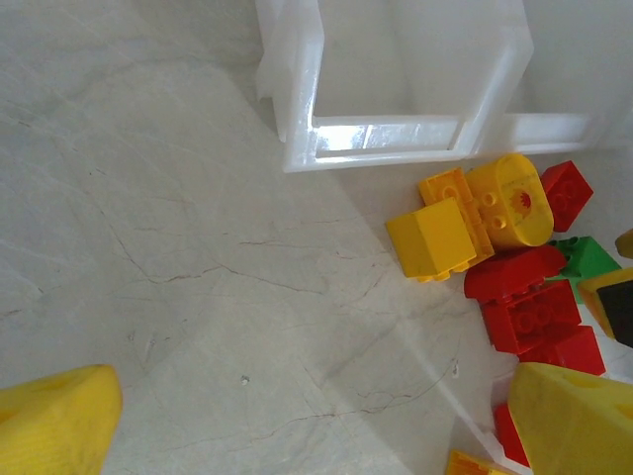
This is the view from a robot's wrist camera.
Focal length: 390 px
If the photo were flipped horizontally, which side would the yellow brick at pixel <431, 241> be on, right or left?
left

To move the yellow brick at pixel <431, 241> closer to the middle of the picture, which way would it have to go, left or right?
left

